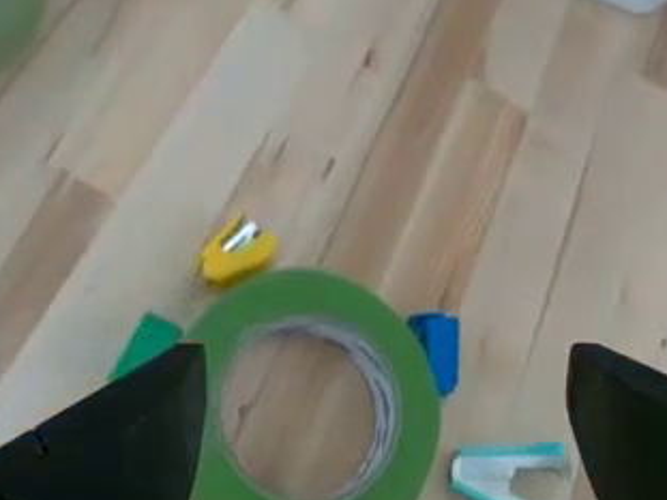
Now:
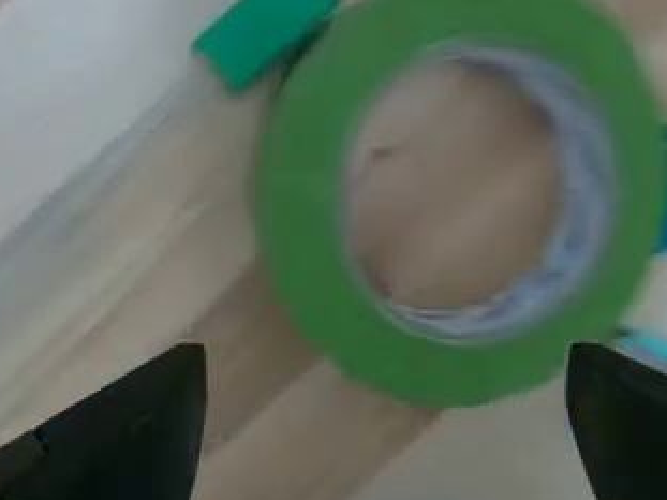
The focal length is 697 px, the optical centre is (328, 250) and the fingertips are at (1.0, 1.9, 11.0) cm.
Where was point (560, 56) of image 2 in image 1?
[326, 309]
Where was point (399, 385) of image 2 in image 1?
out of view
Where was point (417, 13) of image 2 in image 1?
[229, 318]
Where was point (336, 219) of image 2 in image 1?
[229, 456]
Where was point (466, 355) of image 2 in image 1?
out of view
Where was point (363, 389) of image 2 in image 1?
out of view
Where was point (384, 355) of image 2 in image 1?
out of view
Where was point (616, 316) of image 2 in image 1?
[437, 446]
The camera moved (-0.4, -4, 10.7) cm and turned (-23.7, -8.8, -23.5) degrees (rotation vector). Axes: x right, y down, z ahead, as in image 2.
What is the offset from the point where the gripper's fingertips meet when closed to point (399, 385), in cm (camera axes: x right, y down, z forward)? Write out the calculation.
Match in image 1: out of view, so can't triangulate
Depth: about 19.3 cm
Right of the camera = (x - centre x) * depth / focal length = (399 - 328) * 19.3 / 697 = 2.0 cm
Down from the camera = (y - centre y) * depth / focal length = (385 - 250) * 19.3 / 697 = 3.7 cm
From the fingertips = (right, down, depth) - fingertips = (2.0, 3.7, 19.3) - (1.0, 1.9, 11.0) = (1.0, 1.8, 8.3) cm
Between the fingers? no
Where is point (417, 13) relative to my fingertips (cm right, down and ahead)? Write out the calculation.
Match in image 1: (229, 318)
Lens distortion: small
Corrected for the turn = (229, 318) rotated by (23.7, 8.8, 23.5) degrees = (374, 5)
Shift in x = 374 - 417 = -43 px
Pixels from centre = 374 - 328 = 46 px
Depth = (focal length * move right - pixels from centre * move ahead) / shift = (697 * (-0.4) - 46 * 10.7) / (-43) = (-278.8 - 492.2) / (-43) = -771 / (-43) = 17.9 cm
Right of the camera = (x - centre x) * depth / focal length = (417 - 328) * 17.9 / 697 = 2.3 cm
Down from the camera = (y - centre y) * depth / focal length = (13 - 250) * 17.9 / 697 = -6.1 cm
From the fingertips = (right, down, depth) - fingertips = (2.3, -6.1, 17.9) - (1.0, 1.9, 11.0) = (1.3, -8.0, 6.9) cm
Between the fingers? no
